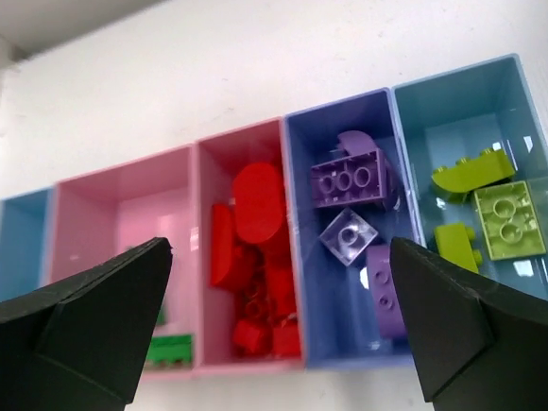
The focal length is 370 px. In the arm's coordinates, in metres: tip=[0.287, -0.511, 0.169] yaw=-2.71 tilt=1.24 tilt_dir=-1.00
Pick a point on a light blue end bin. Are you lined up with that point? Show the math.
Light blue end bin: at (453, 114)
Going straight down, the gripper lands at: (356, 284)
Error right in the image: about 0.085 m
Error up in the image: about 0.118 m
Image right, in the arm's axes = (cos(yaw), sin(yaw)) = (cos(-2.71), sin(-2.71)) = (-0.908, -0.418)
Image up, in the arm's axes = (-sin(yaw), cos(yaw)) = (0.418, -0.908)
Move = error right * image right + error up * image up = 0.085 * (-0.908, -0.418) + 0.118 * (0.418, -0.908) = (-0.028, -0.143) m
Goal = tip + move = (0.287, -0.511) + (-0.028, -0.143) = (0.259, -0.654) m
Length of the move = sqrt((-0.028)^2 + (-0.143)^2) = 0.146 m
Lined up (within 0.02 m)? 0.146 >= 0.02, so no
